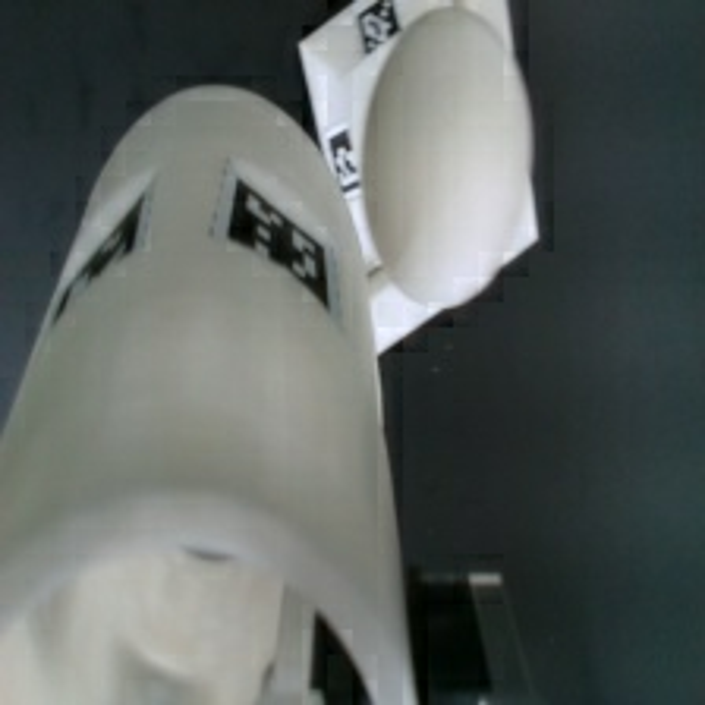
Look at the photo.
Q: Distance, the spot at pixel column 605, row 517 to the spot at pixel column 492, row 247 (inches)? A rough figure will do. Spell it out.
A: nine inches
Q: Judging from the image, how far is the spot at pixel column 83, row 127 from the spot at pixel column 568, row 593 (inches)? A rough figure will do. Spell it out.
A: fourteen inches
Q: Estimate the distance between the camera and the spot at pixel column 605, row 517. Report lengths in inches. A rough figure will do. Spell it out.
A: fourteen inches
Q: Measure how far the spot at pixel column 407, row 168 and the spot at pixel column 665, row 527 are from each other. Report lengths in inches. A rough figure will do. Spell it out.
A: twelve inches
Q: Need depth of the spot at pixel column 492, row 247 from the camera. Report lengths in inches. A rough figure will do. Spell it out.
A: seven inches
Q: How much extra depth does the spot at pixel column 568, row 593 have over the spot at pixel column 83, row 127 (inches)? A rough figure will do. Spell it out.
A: three inches
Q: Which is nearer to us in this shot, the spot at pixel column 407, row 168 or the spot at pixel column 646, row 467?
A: the spot at pixel column 407, row 168
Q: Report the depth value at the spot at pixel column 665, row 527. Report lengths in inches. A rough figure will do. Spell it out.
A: fourteen inches
